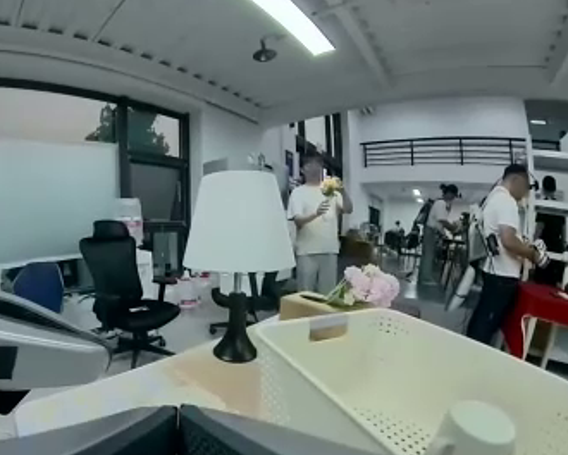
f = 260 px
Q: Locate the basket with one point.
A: 358,359
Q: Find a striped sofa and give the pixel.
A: not in this picture
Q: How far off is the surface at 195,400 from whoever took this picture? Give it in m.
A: roughly 0.329 m
